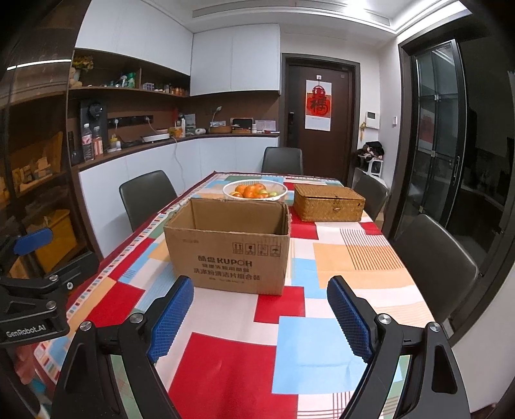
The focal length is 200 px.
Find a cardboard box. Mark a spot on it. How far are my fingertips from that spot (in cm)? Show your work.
Where the fingertips would meet: at (262, 276), depth ≈ 12.9 cm
Cardboard box: at (227, 254), depth ≈ 34.9 cm
Ahead = object depth − fingertip depth = 34.9 − 12.9 = 22.0 cm
Right of the fingertips ≈ -6.1 cm
Down from the fingertips ≈ 2.2 cm
Total distance = √(ahead² + right² + down²) = √(22.0² + (-6.1)² + 2.2²) = 22.9 cm
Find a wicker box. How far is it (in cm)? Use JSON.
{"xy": [329, 202], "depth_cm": 67.0}
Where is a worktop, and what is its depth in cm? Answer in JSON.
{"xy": [289, 351], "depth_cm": 27.7}
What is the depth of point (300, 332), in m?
0.310
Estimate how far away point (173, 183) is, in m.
1.662
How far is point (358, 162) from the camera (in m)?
2.197
